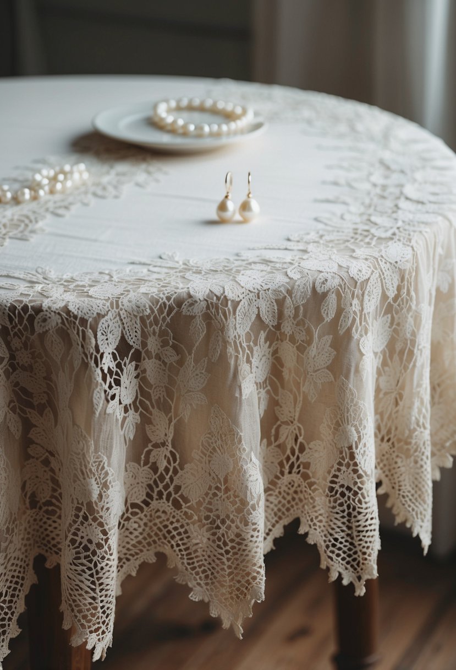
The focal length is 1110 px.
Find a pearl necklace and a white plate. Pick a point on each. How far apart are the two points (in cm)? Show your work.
Pearl necklace: at (197, 104), depth: about 84.8 cm
White plate: at (159, 139), depth: about 78.6 cm
Gap across the image: about 4.5 cm
Depth gap = 84.8 - 78.6 = 6.2 cm
Distance = sqrt(gap across the image^2 + depth gap^2) = sqrt(4.5^2 + 6.2^2) = 7.7 cm
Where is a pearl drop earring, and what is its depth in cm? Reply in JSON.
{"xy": [248, 205], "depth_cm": 66.8}
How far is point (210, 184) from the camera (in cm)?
73.0
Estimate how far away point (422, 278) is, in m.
0.646
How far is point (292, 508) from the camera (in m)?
0.661
